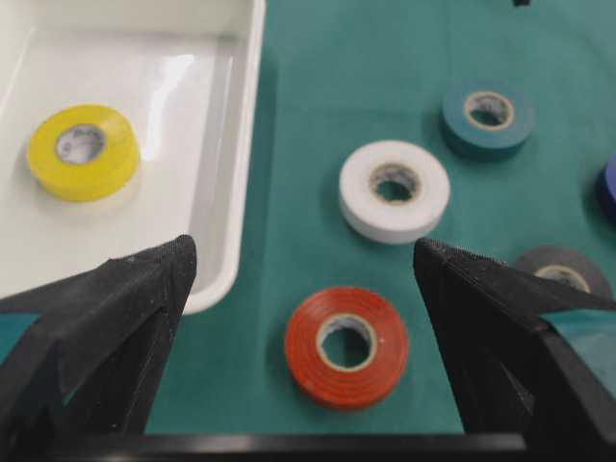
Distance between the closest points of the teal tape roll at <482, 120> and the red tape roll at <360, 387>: 14.1 centimeters
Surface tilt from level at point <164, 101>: 0°
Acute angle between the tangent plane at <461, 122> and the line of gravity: 87°
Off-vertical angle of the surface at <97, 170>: 84°
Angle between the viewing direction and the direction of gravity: 30°
